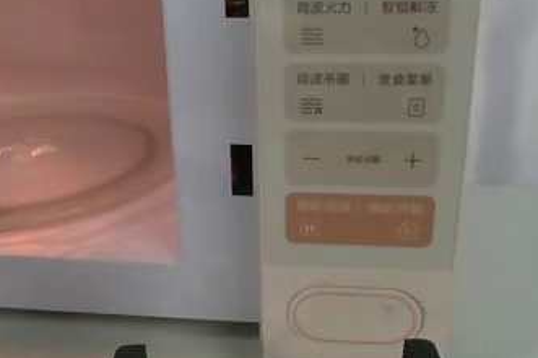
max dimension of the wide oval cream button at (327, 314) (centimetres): 6
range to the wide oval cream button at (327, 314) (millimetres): 276
